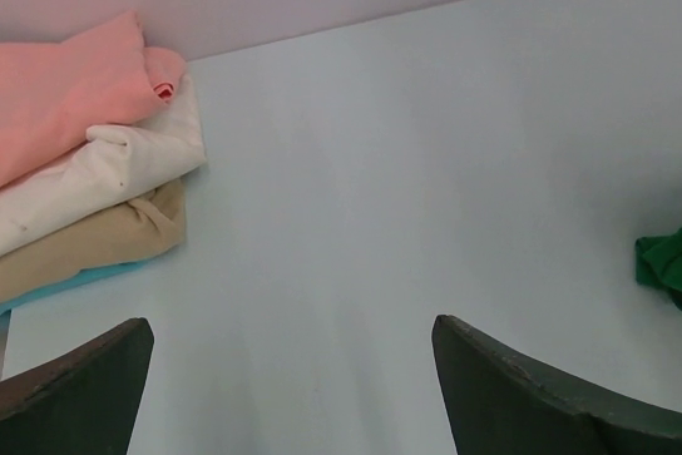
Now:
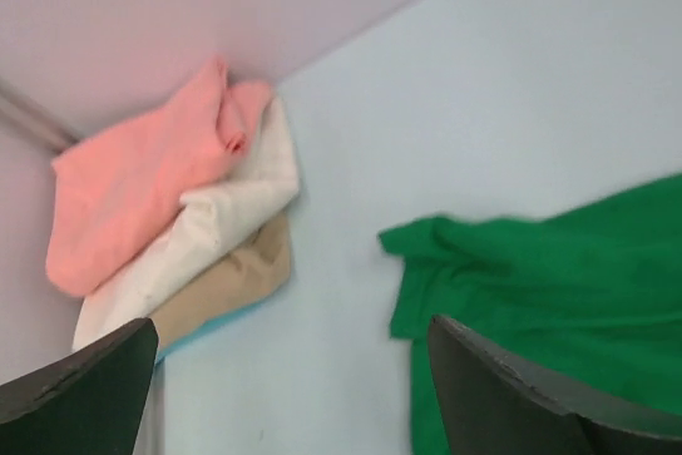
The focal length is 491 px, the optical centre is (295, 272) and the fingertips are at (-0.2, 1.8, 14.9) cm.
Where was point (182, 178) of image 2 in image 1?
[95, 109]
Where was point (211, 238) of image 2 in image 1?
[117, 178]
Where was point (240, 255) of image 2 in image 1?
[138, 205]
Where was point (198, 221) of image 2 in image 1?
[108, 156]
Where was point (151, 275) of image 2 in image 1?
[33, 204]
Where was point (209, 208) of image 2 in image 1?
[124, 146]
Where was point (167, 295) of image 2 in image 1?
[47, 230]
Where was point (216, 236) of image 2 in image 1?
[123, 177]
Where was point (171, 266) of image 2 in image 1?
[63, 198]
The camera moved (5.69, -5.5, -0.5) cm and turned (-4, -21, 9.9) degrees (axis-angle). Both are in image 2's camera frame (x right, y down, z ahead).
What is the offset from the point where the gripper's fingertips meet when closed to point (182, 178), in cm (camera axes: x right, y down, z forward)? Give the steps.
Same point in image 1: (95, 109)
Lens distortion: small
Without the rotation = (95, 109) rotated by (4, 21, -9.9) degrees = (256, 105)
Parallax in x = 256 - 182 = 74 px
Pixels from centre = 256 - 295 = -39 px
Depth = (focal length * move right - pixels from centre * move ahead) / parallax = (491 * 5.69 - (-39) * (-0.5)) / 74 = (2793.79 - 19.5) / 74 = 2774.29 / 74 = 37.5 cm
Right of the camera = (x - centre x) * depth / focal length = (182 - 295) * 37.5 / 491 = -8.6 cm
Down from the camera = (y - centre y) * depth / focal length = (178 - 272) * 37.5 / 491 = -7.2 cm
Offset = (right, down, depth) - fingertips = (-8.6, -7.2, 37.5) - (-0.2, 1.8, 14.9) = (-8.4, -9.0, 22.6) cm
If I closed now, would that point be between the fingertips? no
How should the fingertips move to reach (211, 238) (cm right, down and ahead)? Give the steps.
Same point in image 1: (117, 178)
Lens distortion: small
Without the rotation = (117, 178) rotated by (4, 21, -9.9) degrees = (287, 165)
Parallax in x = 287 - 211 = 76 px
Pixels from centre = 287 - 295 = -8 px
Depth = (focal length * move right - pixels from centre * move ahead) / parallax = (491 * 5.69 - (-8) * (-0.5)) / 76 = (2793.79 - 4) / 76 = 2789.79 / 76 = 36.7 cm
Right of the camera = (x - centre x) * depth / focal length = (211 - 295) * 36.7 / 491 = -6.3 cm
Down from the camera = (y - centre y) * depth / focal length = (238 - 272) * 36.7 / 491 = -2.5 cm
Offset = (right, down, depth) - fingertips = (-6.3, -2.5, 36.7) - (-0.2, 1.8, 14.9) = (-6.1, -4.3, 21.8) cm
If I closed now, would that point be between the fingertips? no
